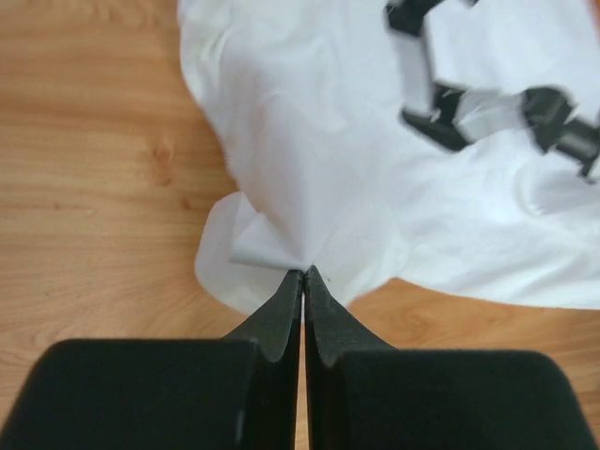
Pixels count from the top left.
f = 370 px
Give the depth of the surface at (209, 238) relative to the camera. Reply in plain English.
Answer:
The surface at (209, 238) lies at roughly 0.241 meters from the camera.
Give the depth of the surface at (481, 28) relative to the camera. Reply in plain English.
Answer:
The surface at (481, 28) lies at roughly 0.347 meters from the camera.
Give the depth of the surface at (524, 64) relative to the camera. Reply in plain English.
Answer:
The surface at (524, 64) lies at roughly 0.362 meters from the camera.
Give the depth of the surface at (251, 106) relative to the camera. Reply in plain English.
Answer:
The surface at (251, 106) lies at roughly 0.258 meters from the camera.
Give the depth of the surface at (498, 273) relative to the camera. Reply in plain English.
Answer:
The surface at (498, 273) lies at roughly 0.341 meters from the camera.
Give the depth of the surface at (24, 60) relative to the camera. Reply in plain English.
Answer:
The surface at (24, 60) lies at roughly 0.222 meters from the camera.
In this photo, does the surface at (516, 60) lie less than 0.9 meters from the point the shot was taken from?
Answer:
yes
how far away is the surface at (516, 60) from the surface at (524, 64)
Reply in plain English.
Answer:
From the surface at (524, 64) to the surface at (516, 60) it is 0.010 meters.
